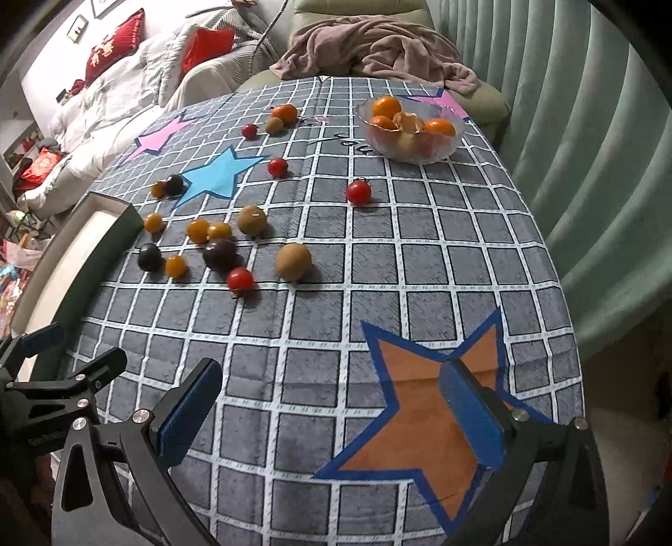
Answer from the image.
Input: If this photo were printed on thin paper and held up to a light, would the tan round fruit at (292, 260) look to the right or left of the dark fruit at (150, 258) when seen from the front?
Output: right
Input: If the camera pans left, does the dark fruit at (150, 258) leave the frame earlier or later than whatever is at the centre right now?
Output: later
